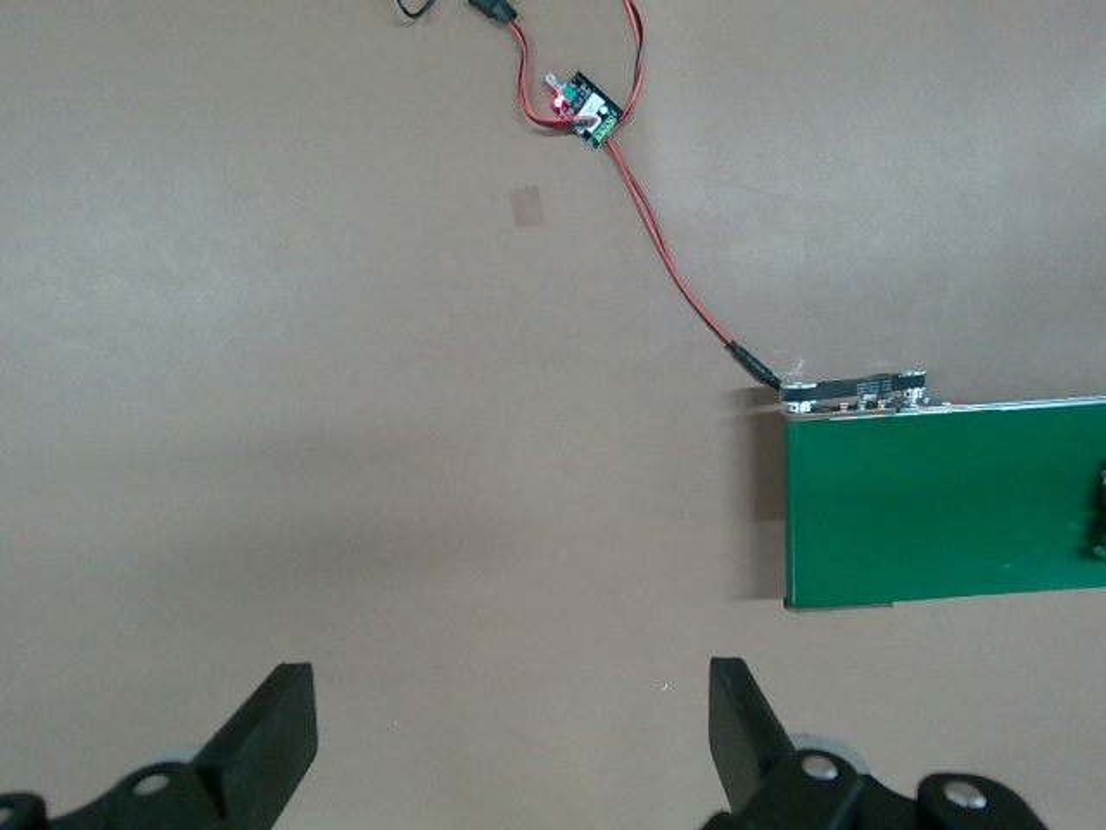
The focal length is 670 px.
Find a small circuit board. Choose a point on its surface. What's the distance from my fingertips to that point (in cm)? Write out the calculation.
Where the fingertips would meet: at (516, 675), depth ≈ 16.4 cm
Small circuit board: at (578, 99), depth ≈ 51.9 cm
Forward = object depth − fingertip depth = 51.9 − 16.4 = 35.5 cm
Right of the fingertips ≈ 2.6 cm
Down from the fingertips ≈ -31.4 cm
Straight-line distance = √(forward² + right² + down²) = √(35.5² + 2.6² + (-31.4)²) = 47.5 cm
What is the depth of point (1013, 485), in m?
0.50
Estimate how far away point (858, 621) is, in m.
0.60
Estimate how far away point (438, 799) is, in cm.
62.6
